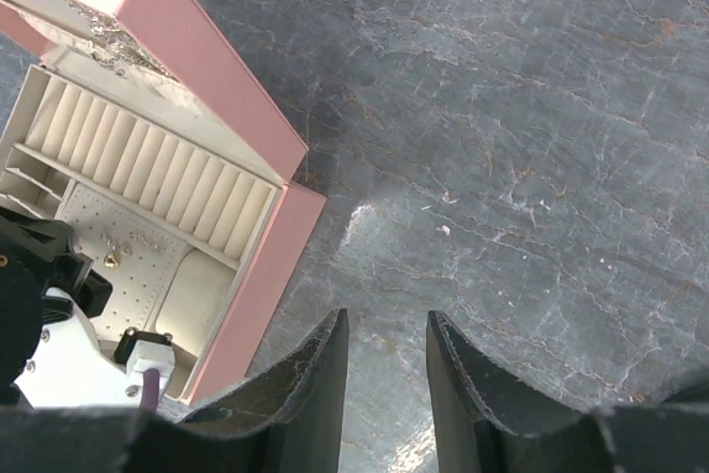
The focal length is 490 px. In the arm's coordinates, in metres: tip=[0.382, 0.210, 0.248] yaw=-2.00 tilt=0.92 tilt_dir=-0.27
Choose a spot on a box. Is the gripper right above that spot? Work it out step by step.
Box: pixel (143, 138)
Spot straight below the gripper: (448, 293)
Offset right in the image ≈ -0.218 m
Offset up in the image ≈ 0.115 m
Image right, in the arm's axes = (cos(yaw), sin(yaw)) = (cos(-2.00), sin(-2.00)) = (-0.416, -0.909)
Image up, in the arm's axes = (-sin(yaw), cos(yaw)) = (0.909, -0.416)
Move = offset right * image right + offset up * image up = -0.218 * (-0.416, -0.909) + 0.115 * (0.909, -0.416) = (0.195, 0.150) m
New position = tip + move = (0.382, 0.210) + (0.195, 0.150) = (0.577, 0.360) m
Length of the move = sqrt(0.195^2 + 0.150^2) = 0.246 m
Lined up (within 0.02 m)? 0.246 >= 0.02, so no
